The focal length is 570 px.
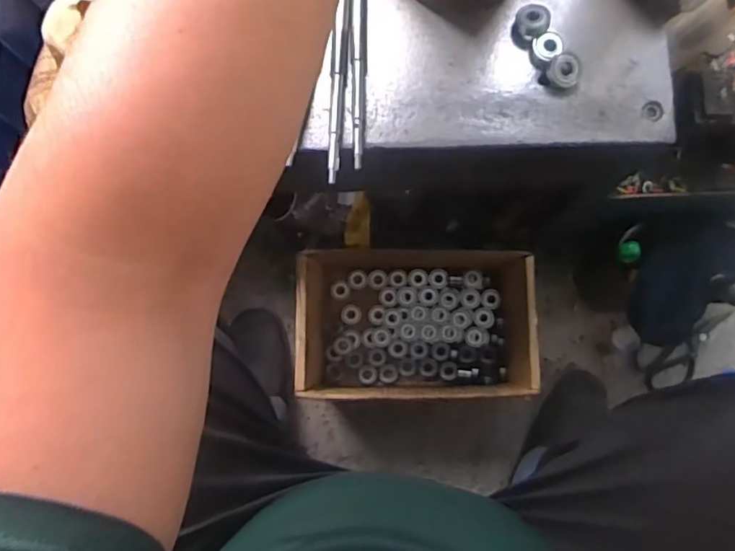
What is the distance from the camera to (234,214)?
0.24m

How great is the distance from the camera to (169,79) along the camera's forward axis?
0.649 feet

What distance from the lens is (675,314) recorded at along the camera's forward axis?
27.76 inches

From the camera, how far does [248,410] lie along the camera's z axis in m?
0.53

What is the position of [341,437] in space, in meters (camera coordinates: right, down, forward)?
(-0.038, 0.249, 0.878)

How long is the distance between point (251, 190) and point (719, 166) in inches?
25.03

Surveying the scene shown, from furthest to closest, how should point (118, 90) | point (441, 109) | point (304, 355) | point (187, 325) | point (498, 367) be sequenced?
point (498, 367) → point (304, 355) → point (441, 109) → point (187, 325) → point (118, 90)

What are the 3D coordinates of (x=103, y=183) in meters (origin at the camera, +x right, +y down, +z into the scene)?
(-0.085, -0.030, 0.193)

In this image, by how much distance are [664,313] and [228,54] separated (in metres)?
0.68

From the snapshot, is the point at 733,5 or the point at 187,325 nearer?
the point at 187,325

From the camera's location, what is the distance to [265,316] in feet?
2.93

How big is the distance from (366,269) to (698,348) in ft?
1.82

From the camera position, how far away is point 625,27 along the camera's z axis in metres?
0.51

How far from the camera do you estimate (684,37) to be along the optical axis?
1.827 feet

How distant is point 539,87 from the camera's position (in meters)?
0.51

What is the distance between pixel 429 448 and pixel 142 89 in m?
0.76

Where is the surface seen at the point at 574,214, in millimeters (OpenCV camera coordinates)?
(276, -81, 737)

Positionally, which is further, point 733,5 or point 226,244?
point 733,5

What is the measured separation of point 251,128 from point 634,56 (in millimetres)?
436

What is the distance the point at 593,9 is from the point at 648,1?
2.00 inches

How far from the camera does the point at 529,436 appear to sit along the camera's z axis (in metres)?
0.86

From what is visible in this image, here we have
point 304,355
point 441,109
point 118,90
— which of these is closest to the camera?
point 118,90

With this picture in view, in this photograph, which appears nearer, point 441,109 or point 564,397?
point 441,109
